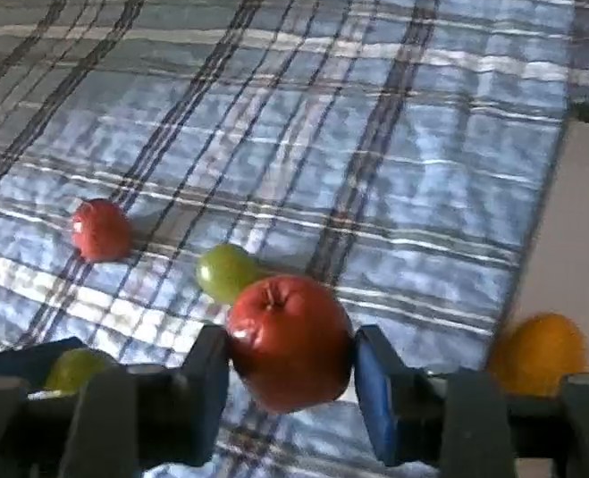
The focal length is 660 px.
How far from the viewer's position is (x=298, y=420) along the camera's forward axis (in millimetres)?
255

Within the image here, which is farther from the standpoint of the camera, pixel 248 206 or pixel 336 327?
pixel 248 206

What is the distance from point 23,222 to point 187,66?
0.502ft

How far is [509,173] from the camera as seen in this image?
12.47 inches

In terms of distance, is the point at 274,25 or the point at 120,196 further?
the point at 274,25

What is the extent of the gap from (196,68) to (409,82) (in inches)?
5.66

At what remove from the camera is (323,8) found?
43.6cm

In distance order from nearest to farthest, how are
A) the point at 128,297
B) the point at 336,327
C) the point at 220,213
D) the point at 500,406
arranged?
the point at 500,406, the point at 336,327, the point at 128,297, the point at 220,213

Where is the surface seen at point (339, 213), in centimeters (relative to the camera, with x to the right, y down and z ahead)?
(2.2, -1.3, 32.2)

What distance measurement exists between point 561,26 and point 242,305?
1.100 feet

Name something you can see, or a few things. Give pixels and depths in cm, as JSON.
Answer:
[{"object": "red apple", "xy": [290, 356], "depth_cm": 13.6}]

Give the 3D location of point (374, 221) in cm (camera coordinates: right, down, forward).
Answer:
(3.8, -0.8, 31.4)

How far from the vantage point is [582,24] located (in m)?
0.382

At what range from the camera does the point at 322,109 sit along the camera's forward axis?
37.5 centimetres

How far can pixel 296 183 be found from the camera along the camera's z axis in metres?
0.340

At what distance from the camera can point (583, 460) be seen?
0.071 m

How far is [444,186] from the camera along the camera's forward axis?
318mm

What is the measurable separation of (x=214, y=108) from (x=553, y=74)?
0.669 ft
